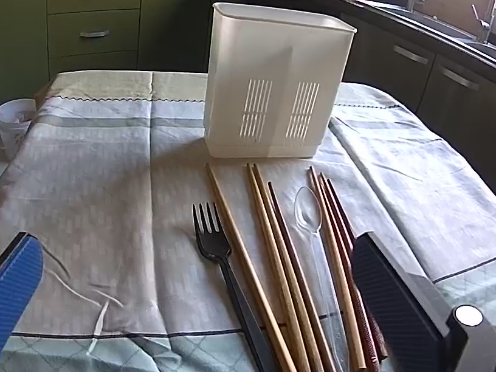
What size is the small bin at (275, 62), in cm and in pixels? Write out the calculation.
Real size ≈ 16.3 cm
Edges: (272, 156), (285, 9)
Size in the image = √((285 - 272)² + (156 - 9)²) = 148 px
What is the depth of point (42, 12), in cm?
156.1
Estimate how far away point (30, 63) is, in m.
1.669
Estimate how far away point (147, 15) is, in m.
1.819
